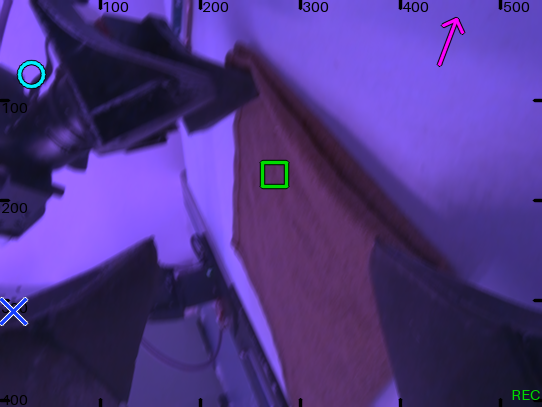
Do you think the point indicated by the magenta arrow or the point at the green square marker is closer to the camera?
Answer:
The point indicated by the magenta arrow, by the look of it.
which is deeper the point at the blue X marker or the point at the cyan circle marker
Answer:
The farther one is the point at the cyan circle marker.
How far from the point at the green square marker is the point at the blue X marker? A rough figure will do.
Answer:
My estimate is 217 millimetres.
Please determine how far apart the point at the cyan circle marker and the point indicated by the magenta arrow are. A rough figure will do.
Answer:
Around 715 millimetres.
